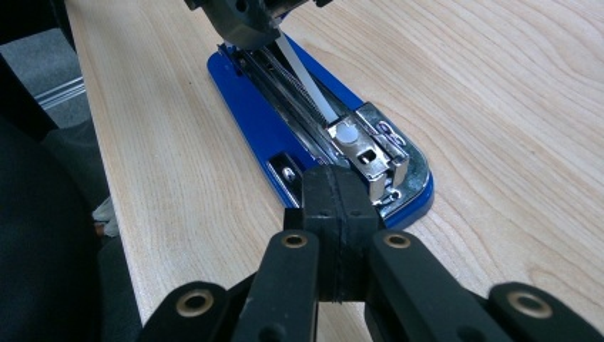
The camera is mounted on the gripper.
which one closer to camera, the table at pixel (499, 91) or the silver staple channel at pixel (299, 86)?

The silver staple channel.

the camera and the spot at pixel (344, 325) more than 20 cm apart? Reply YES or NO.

NO.

